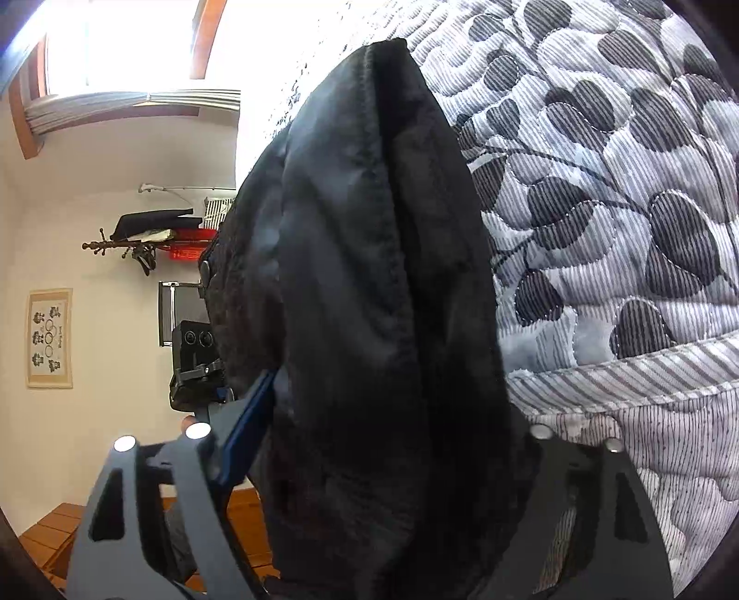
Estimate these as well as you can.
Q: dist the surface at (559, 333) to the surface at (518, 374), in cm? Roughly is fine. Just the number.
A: 3
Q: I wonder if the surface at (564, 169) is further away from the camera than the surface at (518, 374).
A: no
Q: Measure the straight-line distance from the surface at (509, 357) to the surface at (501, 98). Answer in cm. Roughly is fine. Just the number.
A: 13
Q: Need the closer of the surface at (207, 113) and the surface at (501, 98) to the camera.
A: surface at (501, 98)
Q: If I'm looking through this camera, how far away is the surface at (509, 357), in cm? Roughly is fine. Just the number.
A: 12
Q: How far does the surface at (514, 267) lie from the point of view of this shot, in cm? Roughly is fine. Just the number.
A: 12
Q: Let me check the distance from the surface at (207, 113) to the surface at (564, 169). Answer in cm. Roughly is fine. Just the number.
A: 256
